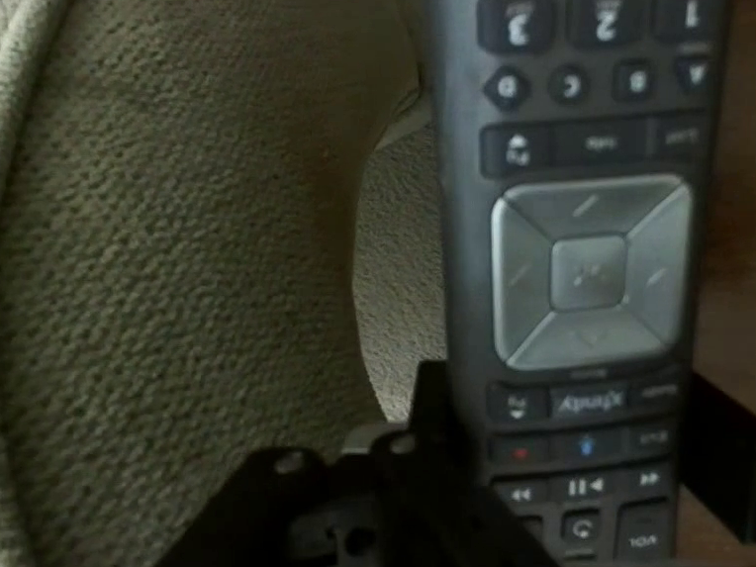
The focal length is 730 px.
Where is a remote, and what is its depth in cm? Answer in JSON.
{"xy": [590, 278], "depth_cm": 12.9}
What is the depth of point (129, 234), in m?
0.16
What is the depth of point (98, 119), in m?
0.17
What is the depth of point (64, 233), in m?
0.15
